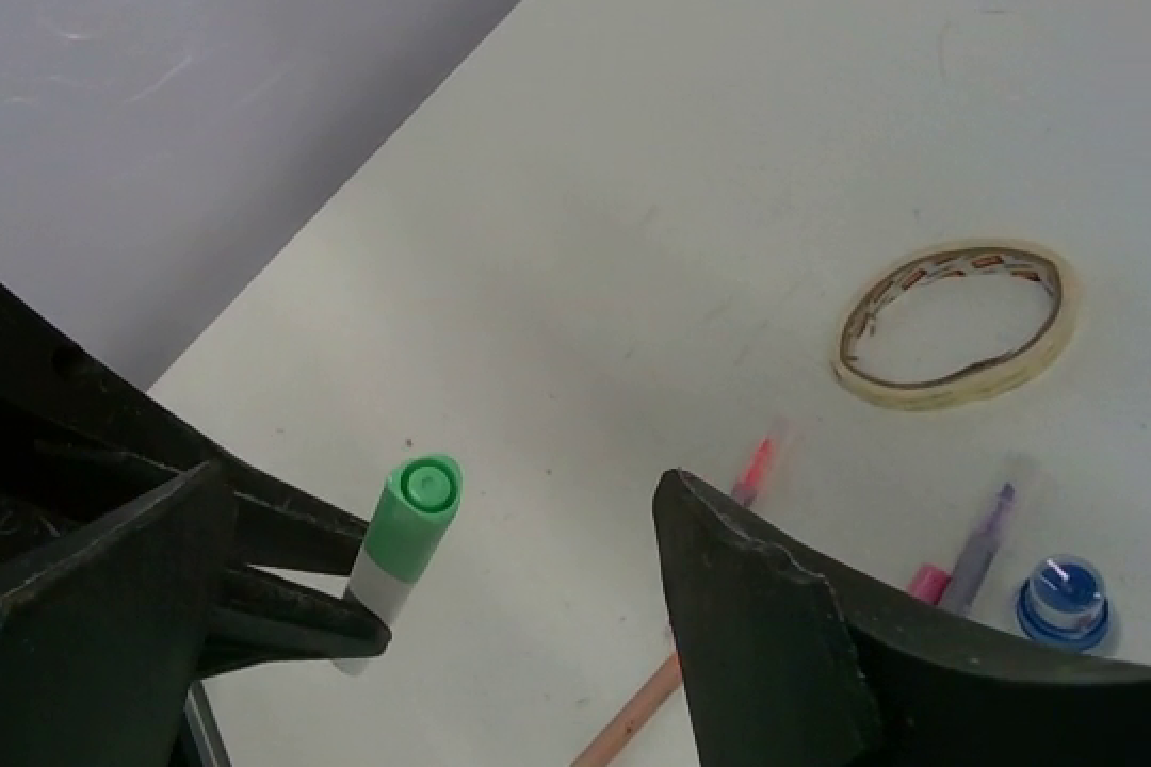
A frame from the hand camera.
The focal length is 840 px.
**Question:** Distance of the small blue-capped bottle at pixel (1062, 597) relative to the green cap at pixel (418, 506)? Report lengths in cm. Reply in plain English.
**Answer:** Approximately 19.5 cm.

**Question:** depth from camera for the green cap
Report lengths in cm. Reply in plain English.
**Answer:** Depth: 13.0 cm.

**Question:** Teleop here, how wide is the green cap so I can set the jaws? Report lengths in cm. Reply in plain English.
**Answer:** 1.2 cm or so.

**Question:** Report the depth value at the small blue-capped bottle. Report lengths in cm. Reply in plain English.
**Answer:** Roughly 22.3 cm.

